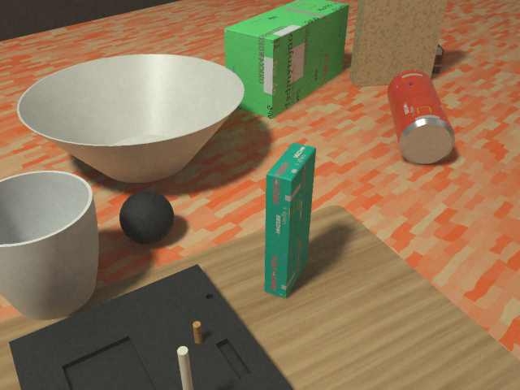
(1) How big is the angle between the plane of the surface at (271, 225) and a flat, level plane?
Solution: 90°
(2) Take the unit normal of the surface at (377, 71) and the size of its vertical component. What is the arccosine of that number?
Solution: 90°
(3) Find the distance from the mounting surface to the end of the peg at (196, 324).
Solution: 0.015 m
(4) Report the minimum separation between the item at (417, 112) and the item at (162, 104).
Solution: 0.160 m
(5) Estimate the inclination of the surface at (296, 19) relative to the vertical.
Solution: 90°
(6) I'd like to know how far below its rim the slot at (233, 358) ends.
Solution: 0.005 m
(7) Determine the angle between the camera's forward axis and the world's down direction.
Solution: 54°
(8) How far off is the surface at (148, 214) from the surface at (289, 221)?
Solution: 0.123 m
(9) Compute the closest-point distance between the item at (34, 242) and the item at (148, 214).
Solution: 0.028 m
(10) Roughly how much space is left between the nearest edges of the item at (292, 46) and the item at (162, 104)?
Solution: 0.046 m
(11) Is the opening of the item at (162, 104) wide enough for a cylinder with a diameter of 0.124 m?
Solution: yes
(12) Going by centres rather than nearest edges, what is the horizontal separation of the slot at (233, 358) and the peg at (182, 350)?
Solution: 0.041 m
